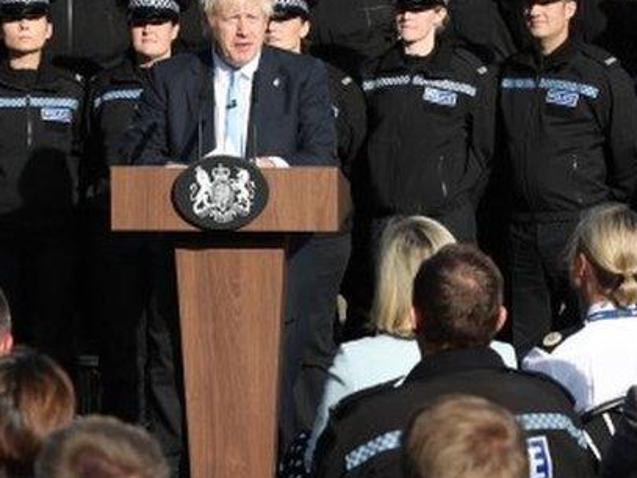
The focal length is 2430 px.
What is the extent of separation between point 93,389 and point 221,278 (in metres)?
3.28

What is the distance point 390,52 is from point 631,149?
1115 millimetres

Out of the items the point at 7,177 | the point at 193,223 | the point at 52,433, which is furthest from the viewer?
the point at 7,177

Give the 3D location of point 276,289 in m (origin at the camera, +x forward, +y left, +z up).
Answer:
(7.41, 0.13, -0.15)

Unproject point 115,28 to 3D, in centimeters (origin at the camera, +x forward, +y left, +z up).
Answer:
(1116, 94, 97)

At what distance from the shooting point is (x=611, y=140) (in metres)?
10.5

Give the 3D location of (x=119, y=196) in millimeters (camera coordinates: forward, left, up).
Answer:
(7329, 601, 128)

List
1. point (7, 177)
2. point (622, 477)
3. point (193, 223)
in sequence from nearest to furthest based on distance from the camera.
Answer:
point (622, 477), point (193, 223), point (7, 177)

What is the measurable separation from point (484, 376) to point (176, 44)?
17.5 ft

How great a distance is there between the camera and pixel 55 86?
10.4m

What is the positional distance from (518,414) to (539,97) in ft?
15.9

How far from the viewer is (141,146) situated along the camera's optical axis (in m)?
8.36

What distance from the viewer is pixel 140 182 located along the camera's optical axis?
289 inches

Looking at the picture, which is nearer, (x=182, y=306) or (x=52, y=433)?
(x=52, y=433)

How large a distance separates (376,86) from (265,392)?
324cm

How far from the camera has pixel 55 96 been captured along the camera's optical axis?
10438mm

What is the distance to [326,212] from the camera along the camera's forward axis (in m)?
7.36

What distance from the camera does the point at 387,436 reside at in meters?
5.69

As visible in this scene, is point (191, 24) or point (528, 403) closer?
point (528, 403)

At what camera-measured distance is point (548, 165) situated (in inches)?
410

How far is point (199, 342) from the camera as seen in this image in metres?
7.42

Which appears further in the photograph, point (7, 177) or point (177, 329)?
point (7, 177)

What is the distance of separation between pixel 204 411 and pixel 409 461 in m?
3.13
